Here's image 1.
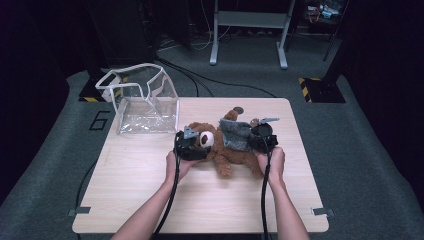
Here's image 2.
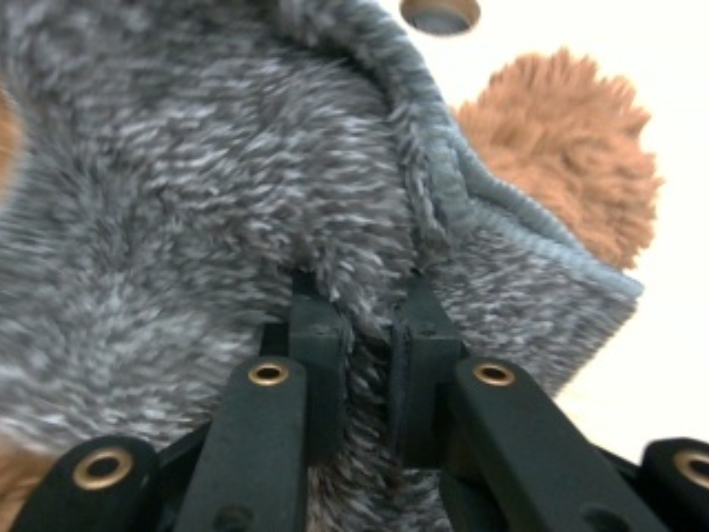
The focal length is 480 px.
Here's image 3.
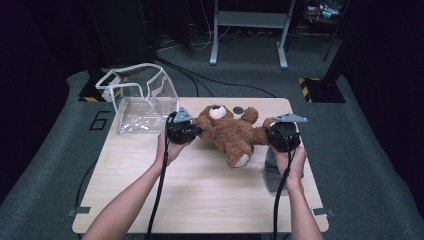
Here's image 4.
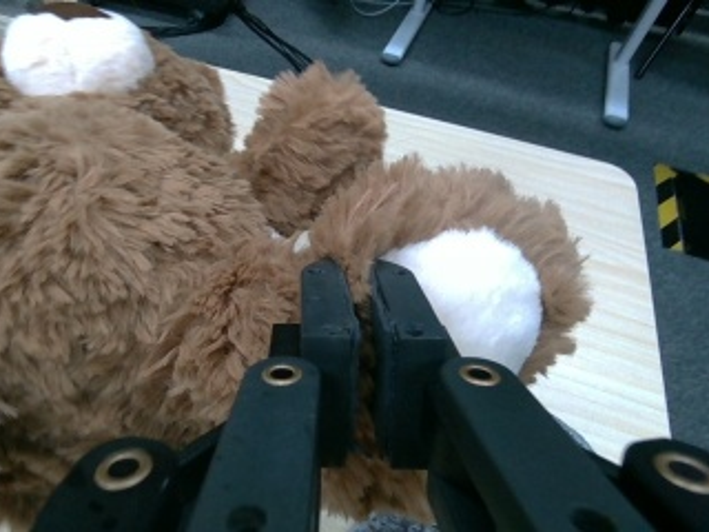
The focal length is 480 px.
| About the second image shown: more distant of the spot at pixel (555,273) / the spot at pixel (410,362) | The spot at pixel (555,273) |
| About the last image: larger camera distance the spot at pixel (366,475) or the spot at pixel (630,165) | The spot at pixel (630,165) |
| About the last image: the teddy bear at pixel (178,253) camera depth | 11.7 cm |
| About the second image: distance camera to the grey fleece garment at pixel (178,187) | 9.5 cm |
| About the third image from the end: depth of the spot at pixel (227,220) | 9.3 cm |
